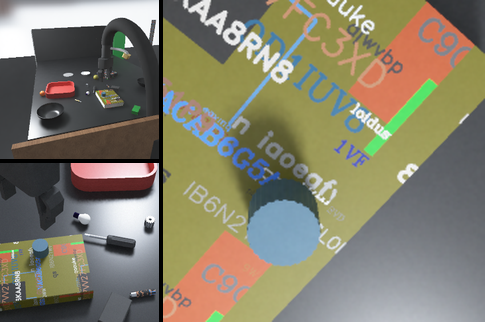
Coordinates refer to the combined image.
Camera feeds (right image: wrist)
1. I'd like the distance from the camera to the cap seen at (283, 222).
I'd say 26.8 cm.
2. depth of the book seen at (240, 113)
Around 27.4 cm.
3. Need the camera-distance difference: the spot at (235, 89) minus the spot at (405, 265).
-6.3 cm.
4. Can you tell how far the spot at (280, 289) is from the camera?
About 30.3 cm.
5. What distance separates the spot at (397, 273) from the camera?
Around 33.5 cm.
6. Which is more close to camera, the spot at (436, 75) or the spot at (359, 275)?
The spot at (436, 75) is closest.
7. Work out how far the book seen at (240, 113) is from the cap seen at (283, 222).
That's roughly 4.6 cm.
